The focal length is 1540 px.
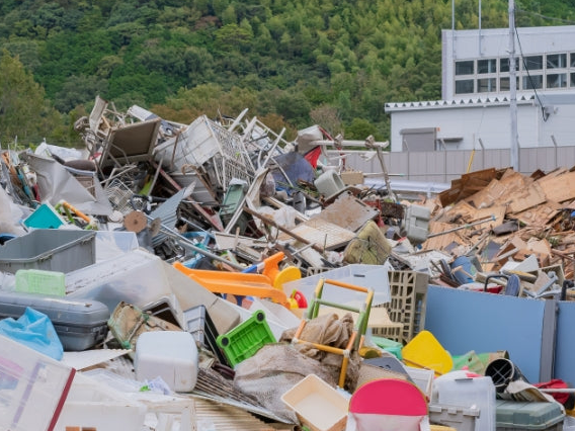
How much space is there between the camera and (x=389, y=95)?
55.4 meters

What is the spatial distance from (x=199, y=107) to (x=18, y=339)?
37.8 metres

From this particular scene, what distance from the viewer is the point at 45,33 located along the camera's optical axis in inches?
2246

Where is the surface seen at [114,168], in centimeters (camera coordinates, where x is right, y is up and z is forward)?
(-187, 51, 1666)

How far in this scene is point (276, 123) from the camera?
154 ft

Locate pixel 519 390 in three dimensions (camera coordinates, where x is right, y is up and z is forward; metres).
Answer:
(1.56, -1.17, 10.79)

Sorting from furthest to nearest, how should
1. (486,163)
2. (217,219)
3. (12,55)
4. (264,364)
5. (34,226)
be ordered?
1. (12,55)
2. (486,163)
3. (217,219)
4. (34,226)
5. (264,364)

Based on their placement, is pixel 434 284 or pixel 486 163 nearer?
pixel 434 284

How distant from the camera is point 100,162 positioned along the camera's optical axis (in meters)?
16.7

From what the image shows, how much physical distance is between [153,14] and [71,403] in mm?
50566

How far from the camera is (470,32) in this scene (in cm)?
4618

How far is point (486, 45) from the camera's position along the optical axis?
150 feet

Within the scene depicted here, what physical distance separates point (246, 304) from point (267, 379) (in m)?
1.80

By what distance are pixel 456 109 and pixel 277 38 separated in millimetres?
18674

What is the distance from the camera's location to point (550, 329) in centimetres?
1186

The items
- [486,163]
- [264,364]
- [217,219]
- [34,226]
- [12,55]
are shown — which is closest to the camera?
[264,364]

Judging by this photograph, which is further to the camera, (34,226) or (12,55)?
(12,55)

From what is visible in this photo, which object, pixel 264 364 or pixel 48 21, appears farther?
pixel 48 21

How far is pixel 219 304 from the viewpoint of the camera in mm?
11126

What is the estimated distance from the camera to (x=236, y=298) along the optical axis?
475 inches

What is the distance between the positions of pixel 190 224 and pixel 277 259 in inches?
87.3

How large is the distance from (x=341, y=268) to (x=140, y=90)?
1590 inches

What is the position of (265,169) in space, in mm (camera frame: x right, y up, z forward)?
(-260, 541, 18166)
